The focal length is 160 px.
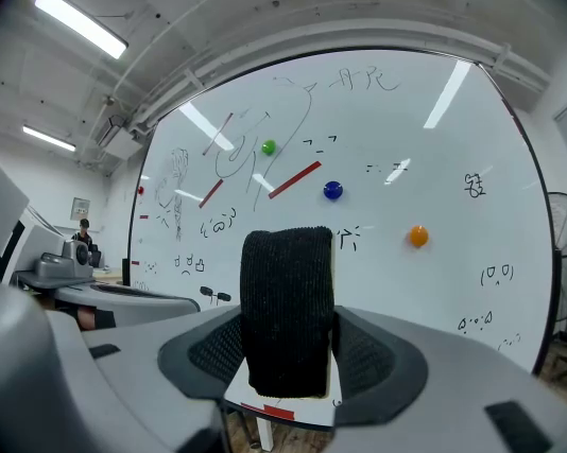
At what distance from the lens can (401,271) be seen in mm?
194

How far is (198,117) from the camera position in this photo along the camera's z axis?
409 millimetres

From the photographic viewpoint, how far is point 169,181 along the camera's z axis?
397mm

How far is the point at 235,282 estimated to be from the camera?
279 millimetres

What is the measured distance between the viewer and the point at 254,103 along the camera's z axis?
338 mm

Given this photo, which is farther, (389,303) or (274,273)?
(389,303)

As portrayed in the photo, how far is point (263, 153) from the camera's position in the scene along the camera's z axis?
11.86 inches

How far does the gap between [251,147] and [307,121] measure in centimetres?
12.7

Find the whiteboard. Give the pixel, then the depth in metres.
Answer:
[374, 171], 0.228 metres

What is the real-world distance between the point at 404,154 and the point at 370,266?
19.5cm

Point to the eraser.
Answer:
(287, 308)

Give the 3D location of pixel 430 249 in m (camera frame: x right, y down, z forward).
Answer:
(0.217, 0.034, 0.183)

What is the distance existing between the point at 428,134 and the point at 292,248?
329 millimetres

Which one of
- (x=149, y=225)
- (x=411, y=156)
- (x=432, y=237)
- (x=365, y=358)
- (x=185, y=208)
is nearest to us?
(x=365, y=358)

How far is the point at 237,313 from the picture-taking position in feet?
0.312

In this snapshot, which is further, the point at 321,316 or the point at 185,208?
the point at 185,208

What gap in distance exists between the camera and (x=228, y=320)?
0.083 m

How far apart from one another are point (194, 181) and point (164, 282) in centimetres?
26.8

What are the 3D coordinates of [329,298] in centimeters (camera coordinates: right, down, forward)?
(2.7, 4.2, 8.6)
